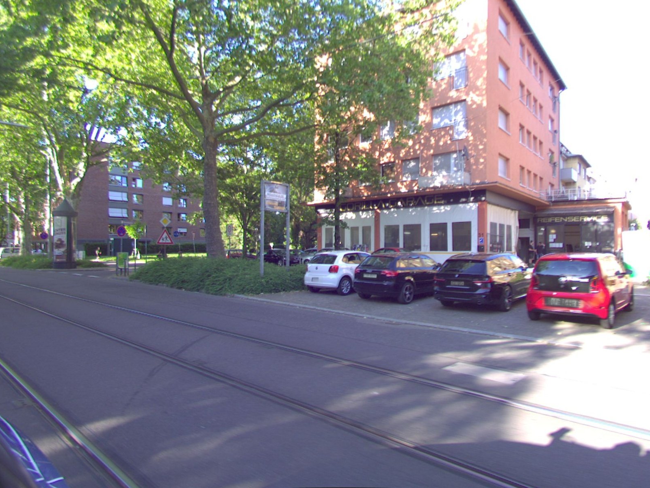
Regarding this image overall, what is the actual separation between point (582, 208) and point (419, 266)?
22484 mm

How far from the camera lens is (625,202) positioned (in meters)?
27.5

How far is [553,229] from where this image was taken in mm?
34766

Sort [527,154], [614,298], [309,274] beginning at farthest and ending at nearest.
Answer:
[527,154] → [309,274] → [614,298]

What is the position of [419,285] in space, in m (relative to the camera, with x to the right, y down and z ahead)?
(2.56, 1.08, 10.87)

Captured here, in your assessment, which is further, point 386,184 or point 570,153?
point 570,153

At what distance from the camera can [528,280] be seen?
871 cm

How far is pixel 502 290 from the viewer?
9.42 metres

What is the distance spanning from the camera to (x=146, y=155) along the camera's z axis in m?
34.4

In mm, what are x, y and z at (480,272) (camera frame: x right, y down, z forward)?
(3831, 685, 9772)

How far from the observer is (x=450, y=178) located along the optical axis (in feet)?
73.1

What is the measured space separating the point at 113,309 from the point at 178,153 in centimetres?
2377

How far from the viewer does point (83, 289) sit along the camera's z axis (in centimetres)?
1543

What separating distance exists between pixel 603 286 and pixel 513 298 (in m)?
2.54

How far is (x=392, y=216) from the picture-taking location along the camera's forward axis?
86.3 ft

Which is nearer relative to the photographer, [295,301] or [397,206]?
[295,301]

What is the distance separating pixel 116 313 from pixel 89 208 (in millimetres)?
75368

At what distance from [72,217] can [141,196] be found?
5177 cm

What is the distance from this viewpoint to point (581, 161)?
152ft

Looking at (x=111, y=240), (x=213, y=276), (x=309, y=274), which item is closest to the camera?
(x=309, y=274)

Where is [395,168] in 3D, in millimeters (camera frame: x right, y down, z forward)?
(4640, -4867, 26542)

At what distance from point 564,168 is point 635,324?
4264cm

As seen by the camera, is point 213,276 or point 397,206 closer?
point 213,276
